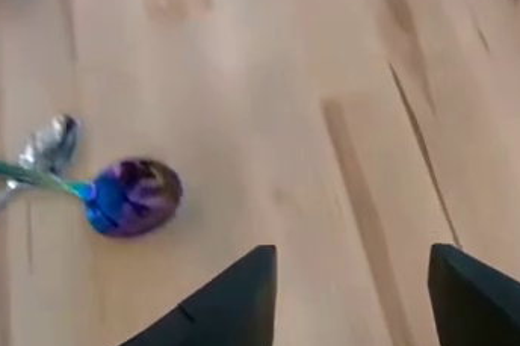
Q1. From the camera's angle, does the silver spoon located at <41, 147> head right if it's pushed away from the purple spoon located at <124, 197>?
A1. no

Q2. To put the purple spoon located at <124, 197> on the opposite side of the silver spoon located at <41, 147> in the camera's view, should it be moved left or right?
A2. left

